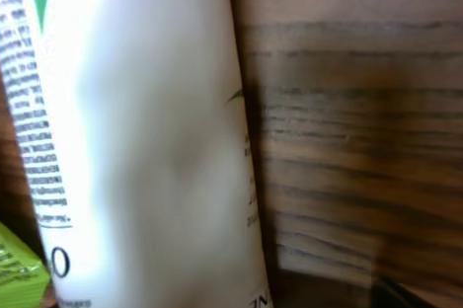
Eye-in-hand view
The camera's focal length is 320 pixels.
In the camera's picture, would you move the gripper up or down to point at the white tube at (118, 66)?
up

